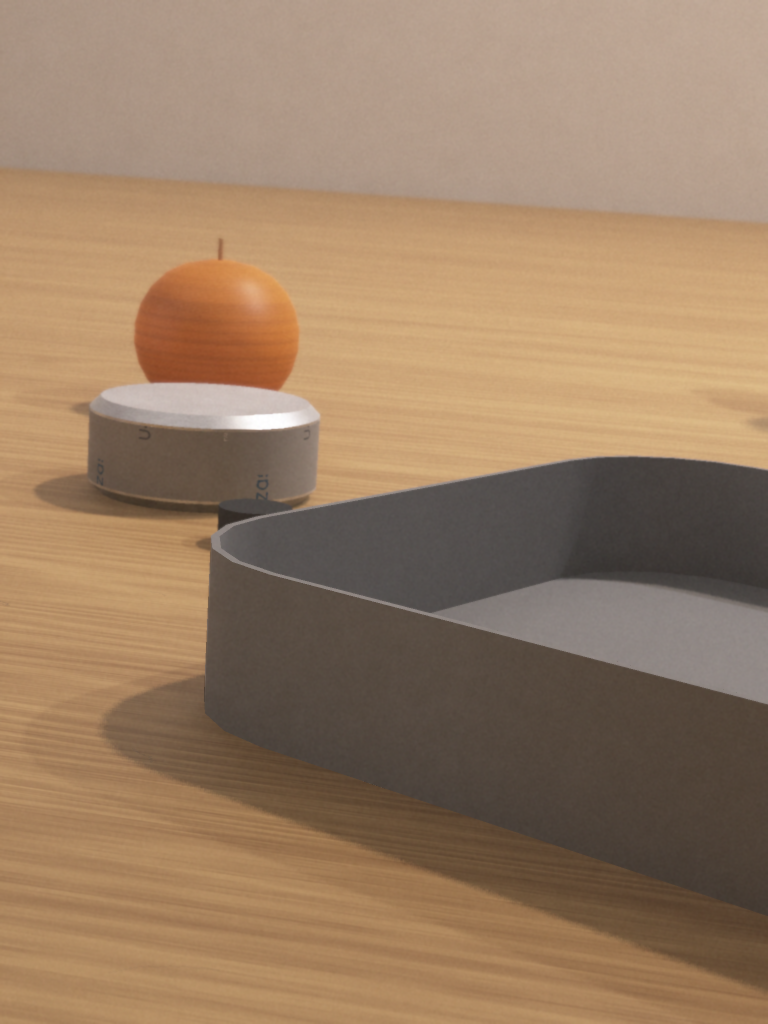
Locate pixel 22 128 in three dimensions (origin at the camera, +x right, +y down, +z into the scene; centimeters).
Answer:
(-62.7, -66.5, 336.6)

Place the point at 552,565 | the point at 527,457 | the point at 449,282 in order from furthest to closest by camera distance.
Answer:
the point at 449,282 > the point at 527,457 > the point at 552,565

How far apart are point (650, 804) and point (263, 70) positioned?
2989 millimetres

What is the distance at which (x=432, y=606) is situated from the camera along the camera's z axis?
0.558 meters

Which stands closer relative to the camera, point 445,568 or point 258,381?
point 445,568

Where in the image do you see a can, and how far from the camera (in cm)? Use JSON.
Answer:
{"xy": [201, 445], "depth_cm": 67.8}

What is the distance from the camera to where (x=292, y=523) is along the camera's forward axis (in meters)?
0.502

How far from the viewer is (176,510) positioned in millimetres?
687

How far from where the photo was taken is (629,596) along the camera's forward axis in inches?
23.32

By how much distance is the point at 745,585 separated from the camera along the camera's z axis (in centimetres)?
61.6

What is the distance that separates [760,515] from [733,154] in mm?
2588

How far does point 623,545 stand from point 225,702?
20.9 cm

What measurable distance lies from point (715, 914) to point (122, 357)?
75.6cm

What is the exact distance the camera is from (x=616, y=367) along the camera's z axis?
3.824 ft

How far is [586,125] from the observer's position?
3.142 m

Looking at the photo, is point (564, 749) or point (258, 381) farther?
point (258, 381)

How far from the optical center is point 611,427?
0.936m

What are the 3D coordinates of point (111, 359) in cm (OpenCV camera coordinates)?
(-14.9, -8.4, 106.3)
